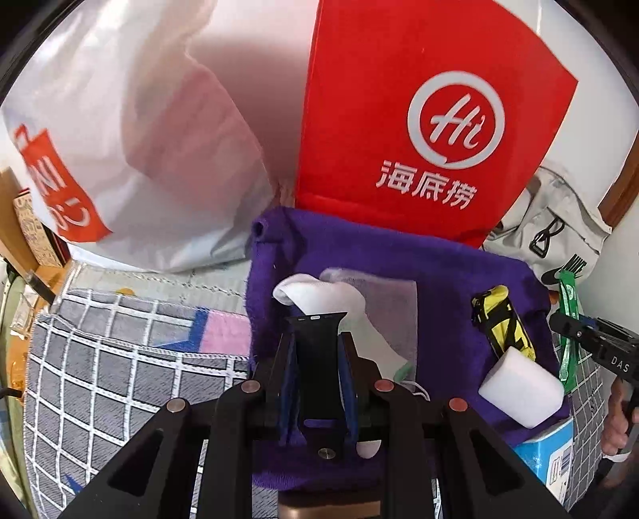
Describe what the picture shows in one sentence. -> A black gripper reaches over a purple cloth and grey checked fabric with small items on top, with a red bag and a white plastic bag behind them.
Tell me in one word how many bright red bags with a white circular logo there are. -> One
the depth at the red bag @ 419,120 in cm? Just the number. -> 13.7
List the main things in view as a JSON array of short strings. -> ["red bag", "white plastic bag", "purple cloth", "grey checked fabric", "yellow and black item", "white cylindrical object", "green packet", "blue and white box", "black gripper"]
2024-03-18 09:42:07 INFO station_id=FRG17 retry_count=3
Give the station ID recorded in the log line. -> FRG17
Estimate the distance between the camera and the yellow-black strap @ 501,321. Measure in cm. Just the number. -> 19.4
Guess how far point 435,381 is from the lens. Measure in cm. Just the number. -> 17.8
